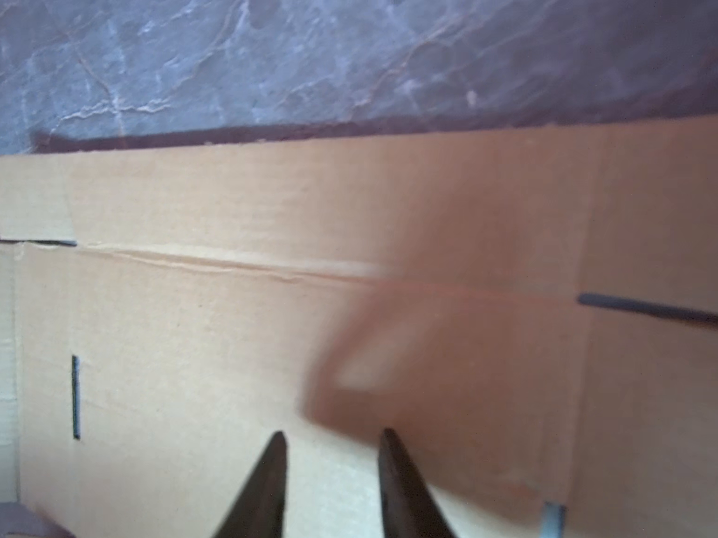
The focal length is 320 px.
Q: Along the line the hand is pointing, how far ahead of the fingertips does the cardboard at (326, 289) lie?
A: About 0.029 metres.
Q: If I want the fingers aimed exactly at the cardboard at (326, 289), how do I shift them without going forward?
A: Slide 0.001 metres right and 0.035 metres up.
